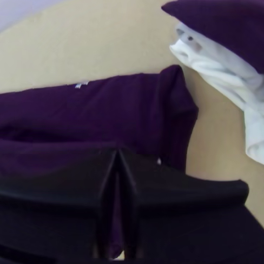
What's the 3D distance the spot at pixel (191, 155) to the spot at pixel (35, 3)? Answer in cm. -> 56.5 cm.
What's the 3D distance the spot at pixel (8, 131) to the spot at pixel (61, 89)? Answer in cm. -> 14.8 cm.
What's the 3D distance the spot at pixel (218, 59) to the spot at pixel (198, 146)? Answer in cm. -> 10.4 cm.
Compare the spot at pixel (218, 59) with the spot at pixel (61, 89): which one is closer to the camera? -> The spot at pixel (218, 59).
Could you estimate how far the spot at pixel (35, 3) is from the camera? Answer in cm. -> 39.4 cm.
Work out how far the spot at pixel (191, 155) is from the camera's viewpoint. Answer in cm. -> 21.6 cm.
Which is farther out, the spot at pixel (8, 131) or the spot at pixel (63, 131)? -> The spot at pixel (8, 131).
